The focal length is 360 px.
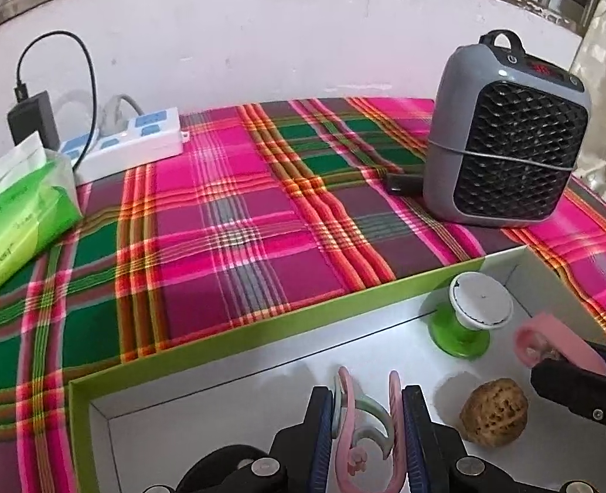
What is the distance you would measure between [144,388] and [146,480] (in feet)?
0.13

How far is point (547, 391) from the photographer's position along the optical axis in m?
0.12

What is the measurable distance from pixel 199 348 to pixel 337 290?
0.09 m

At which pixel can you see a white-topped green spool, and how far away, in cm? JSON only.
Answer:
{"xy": [468, 317], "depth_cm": 14.4}

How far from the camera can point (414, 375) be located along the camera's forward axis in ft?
0.51

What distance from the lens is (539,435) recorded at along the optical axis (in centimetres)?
12.7

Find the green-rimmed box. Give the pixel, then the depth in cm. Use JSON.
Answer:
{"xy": [225, 347], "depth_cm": 13.7}

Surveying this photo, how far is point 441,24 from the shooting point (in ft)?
1.41

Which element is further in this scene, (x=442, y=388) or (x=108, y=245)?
(x=108, y=245)

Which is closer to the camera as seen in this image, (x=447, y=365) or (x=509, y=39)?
(x=447, y=365)

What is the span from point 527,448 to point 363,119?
371 mm

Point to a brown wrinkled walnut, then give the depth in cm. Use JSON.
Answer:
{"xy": [494, 410], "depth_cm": 11.6}

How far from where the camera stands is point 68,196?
0.22m

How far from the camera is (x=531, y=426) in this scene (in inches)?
5.16

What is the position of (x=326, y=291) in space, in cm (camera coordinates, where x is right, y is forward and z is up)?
(1.3, 19.6, -2.4)

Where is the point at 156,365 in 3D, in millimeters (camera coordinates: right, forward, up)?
(-59, 127, -43)

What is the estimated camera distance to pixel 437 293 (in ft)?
0.56

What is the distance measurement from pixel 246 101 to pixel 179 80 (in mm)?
95

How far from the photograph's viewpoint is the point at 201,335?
6.79 inches
